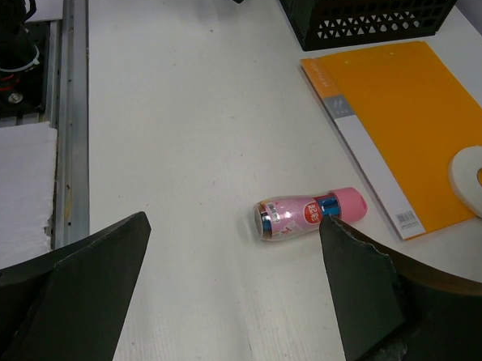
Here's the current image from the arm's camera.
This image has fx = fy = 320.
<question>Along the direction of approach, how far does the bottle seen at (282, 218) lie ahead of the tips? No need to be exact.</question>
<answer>110 mm</answer>
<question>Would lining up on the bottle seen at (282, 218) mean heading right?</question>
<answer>Yep</answer>
